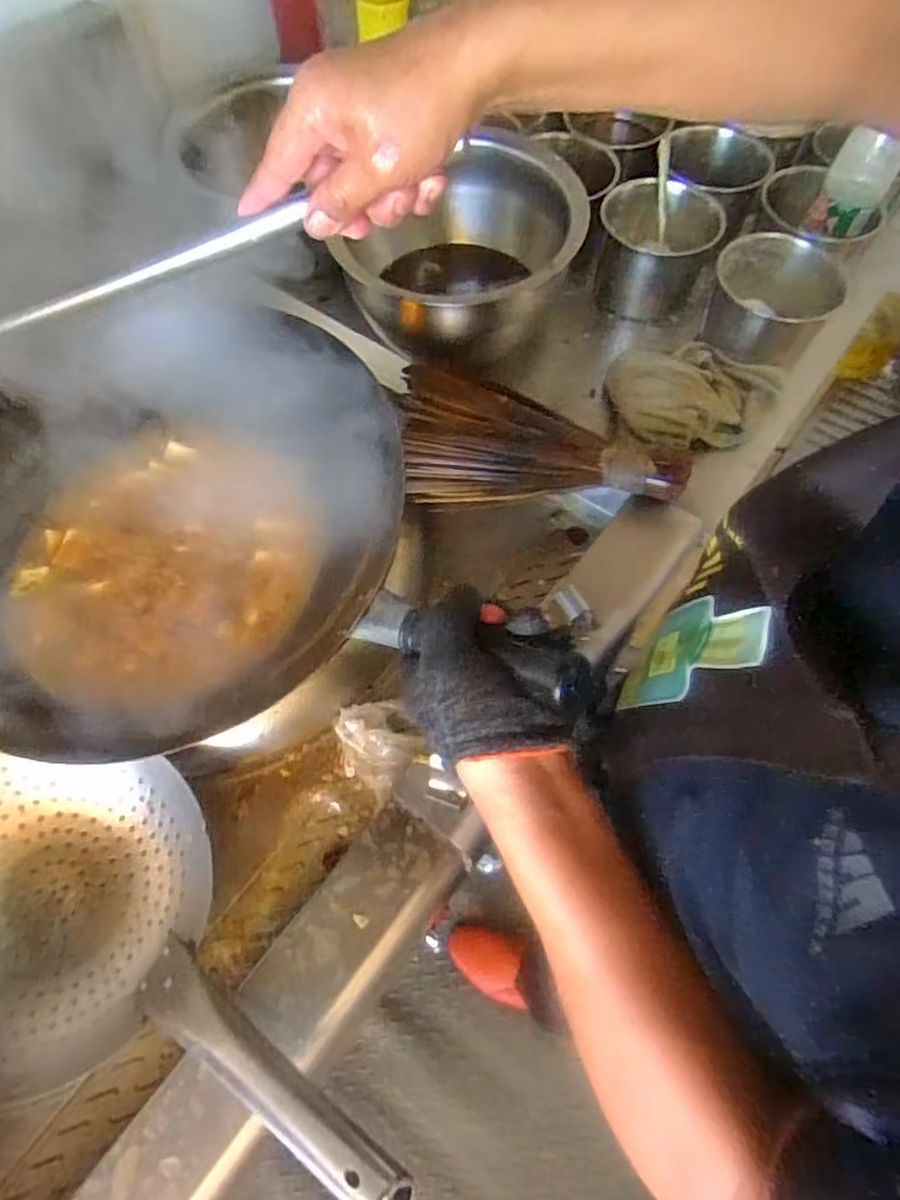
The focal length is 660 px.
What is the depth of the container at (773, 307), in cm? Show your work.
Edge pixels: (708, 300), (844, 300)
Real size ≈ 15.2 cm
Size in pixels = 844 - 708 = 136 px
Depth = focal length × real size / size in pixels = 660 × 15.2 / 136 = 73.8 cm
